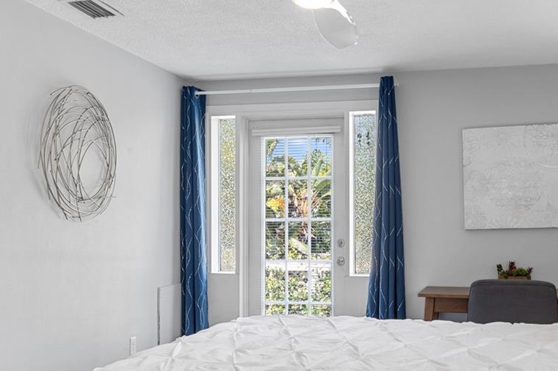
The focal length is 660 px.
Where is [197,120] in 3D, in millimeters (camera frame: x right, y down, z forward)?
(-643, -515, 5441)

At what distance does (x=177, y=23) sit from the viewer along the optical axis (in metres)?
4.03

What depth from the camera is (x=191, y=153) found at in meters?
5.38

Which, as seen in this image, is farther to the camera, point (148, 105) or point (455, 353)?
point (148, 105)

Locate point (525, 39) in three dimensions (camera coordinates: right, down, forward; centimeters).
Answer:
(159, -94, 419)

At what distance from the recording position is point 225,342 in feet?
8.28

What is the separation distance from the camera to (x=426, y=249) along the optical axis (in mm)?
4956

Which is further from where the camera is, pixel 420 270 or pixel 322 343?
pixel 420 270

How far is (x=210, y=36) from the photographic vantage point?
4.28 metres

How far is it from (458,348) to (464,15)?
218 centimetres

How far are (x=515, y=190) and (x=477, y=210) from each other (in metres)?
0.32

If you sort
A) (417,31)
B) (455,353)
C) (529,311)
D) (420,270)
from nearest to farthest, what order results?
(455,353)
(529,311)
(417,31)
(420,270)

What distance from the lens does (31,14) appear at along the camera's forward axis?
3.75 meters

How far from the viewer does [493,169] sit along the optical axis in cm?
483

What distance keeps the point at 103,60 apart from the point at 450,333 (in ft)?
9.58

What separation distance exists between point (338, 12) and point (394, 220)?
245cm

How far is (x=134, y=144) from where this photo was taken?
4777mm

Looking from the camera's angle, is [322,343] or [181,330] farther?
[181,330]

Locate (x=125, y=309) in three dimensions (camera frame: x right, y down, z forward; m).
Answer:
(-1.05, 0.86, 4.59)

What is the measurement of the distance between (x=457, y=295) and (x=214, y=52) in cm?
237

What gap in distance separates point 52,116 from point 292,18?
57.6 inches

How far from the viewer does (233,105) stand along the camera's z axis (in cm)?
549

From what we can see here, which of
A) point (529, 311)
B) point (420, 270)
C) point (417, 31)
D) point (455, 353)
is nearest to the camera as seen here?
point (455, 353)
